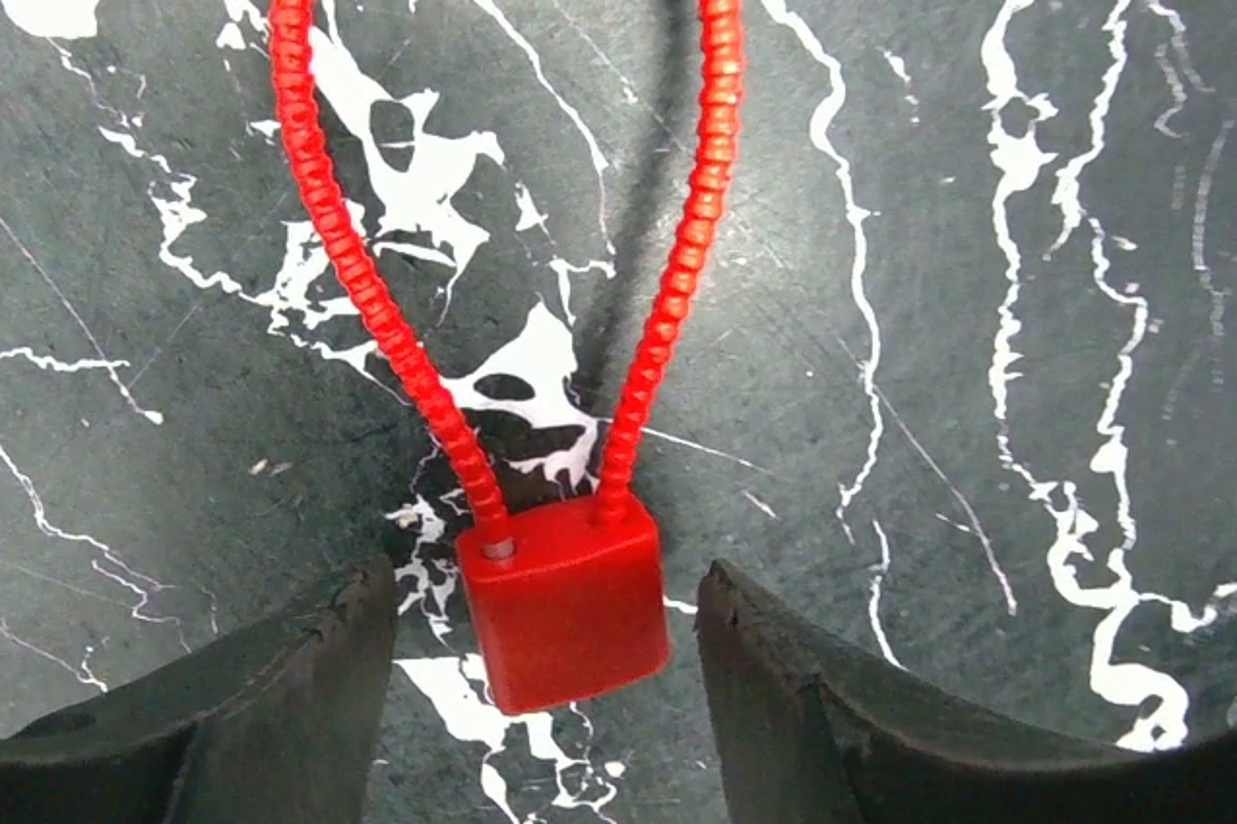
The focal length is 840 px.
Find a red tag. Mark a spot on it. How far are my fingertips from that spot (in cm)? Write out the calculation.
Where the fingertips would meet: at (543, 573), depth ≈ 14.9 cm
Red tag: at (563, 600), depth ≈ 14.0 cm
Ahead = object depth − fingertip depth = 14.0 − 14.9 = -0.9 cm
Right of the fingertips ≈ 0.3 cm
Down from the fingertips ≈ 0.3 cm
Straight-line distance = √(ahead² + right² + down²) = √((-0.9)² + 0.3² + 0.3²) = 1.0 cm
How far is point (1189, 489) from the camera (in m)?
0.179
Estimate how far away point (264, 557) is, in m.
0.148
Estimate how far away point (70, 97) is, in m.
0.111
